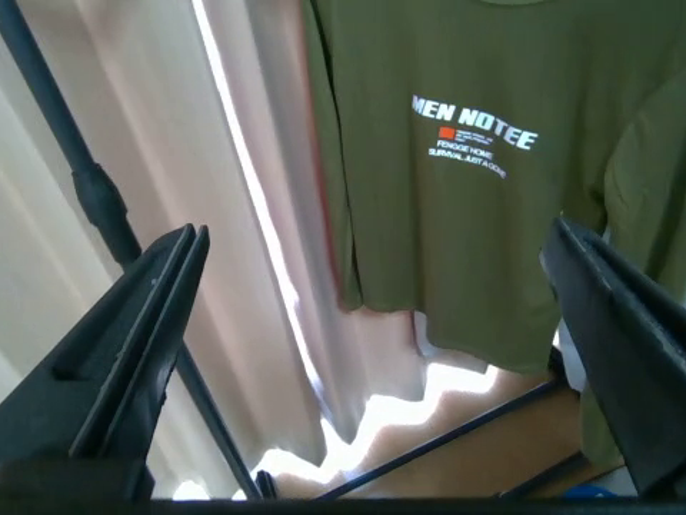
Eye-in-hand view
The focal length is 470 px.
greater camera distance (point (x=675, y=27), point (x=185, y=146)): Point (x=185, y=146).
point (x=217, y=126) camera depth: 21.9 inches.
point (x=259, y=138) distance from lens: 23.3 inches.
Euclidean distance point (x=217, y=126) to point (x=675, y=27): 17.9 inches.
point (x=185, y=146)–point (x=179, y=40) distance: 5.0 inches.
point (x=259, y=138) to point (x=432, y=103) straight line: 8.6 inches.
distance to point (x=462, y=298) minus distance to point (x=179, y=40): 7.0 inches.
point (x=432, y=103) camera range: 20.4 inches.
